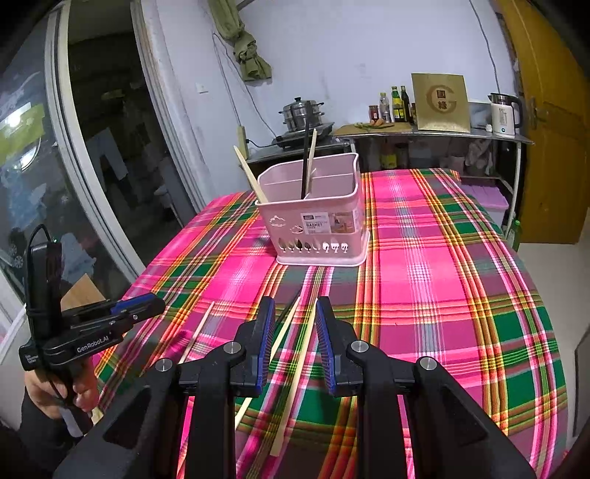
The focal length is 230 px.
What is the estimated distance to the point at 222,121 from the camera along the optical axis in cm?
122.9

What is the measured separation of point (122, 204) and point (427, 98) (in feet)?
10.717

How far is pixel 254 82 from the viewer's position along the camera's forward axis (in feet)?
4.742

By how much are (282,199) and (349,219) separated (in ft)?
0.384

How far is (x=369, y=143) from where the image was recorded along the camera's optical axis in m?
1.322

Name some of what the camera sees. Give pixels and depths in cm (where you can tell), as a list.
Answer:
- plaid cloth [442, 295]: 22.8 cm
- white electric kettle [502, 114]

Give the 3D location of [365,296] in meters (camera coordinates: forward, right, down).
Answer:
(0.268, 0.090, 0.061)

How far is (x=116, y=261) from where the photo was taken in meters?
0.861

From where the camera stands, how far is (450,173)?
50.0 centimetres

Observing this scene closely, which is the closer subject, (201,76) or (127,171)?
(201,76)

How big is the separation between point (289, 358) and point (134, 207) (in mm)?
3183

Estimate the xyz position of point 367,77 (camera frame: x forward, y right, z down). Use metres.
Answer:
(1.158, 0.497, -1.149)

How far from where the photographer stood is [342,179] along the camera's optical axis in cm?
29.7

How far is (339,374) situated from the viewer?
0.066 metres

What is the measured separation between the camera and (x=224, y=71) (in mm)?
1156

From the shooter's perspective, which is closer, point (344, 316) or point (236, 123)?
point (344, 316)

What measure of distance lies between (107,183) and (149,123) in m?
0.922

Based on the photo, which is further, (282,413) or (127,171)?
(127,171)
